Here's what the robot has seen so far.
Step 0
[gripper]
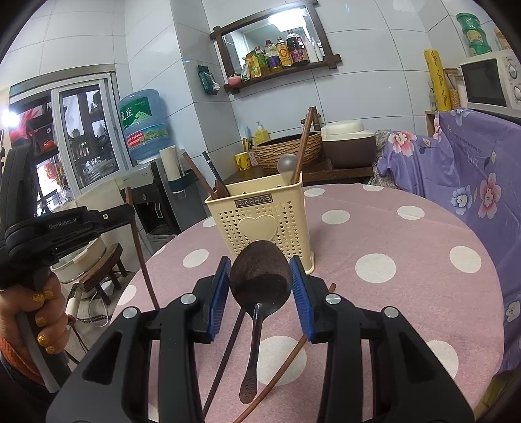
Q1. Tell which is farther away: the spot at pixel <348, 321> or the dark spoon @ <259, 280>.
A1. the dark spoon @ <259, 280>

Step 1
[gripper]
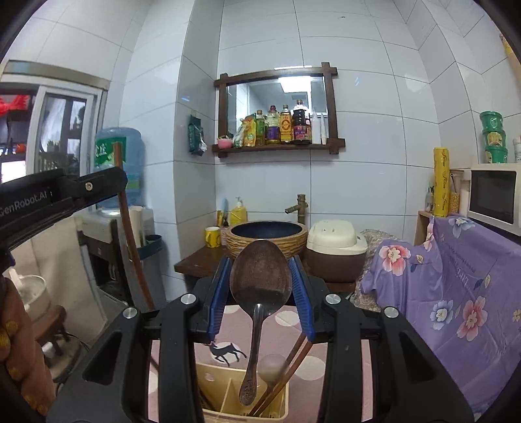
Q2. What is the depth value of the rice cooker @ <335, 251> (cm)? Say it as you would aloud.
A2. sixty-three centimetres

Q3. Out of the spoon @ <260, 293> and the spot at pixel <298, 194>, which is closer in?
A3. the spoon @ <260, 293>

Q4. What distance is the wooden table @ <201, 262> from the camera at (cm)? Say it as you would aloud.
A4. ninety-one centimetres

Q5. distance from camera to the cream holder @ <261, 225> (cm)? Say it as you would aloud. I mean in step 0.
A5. twenty-eight centimetres

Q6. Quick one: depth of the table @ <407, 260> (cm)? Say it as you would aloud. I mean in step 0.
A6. twenty-five centimetres

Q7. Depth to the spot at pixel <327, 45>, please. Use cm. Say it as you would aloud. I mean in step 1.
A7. ninety-one centimetres

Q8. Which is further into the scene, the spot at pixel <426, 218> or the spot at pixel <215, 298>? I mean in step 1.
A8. the spot at pixel <426, 218>

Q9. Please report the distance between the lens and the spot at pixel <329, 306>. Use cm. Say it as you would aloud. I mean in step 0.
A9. seven centimetres

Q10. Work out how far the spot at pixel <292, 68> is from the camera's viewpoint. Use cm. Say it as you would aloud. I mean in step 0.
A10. ninety-three centimetres

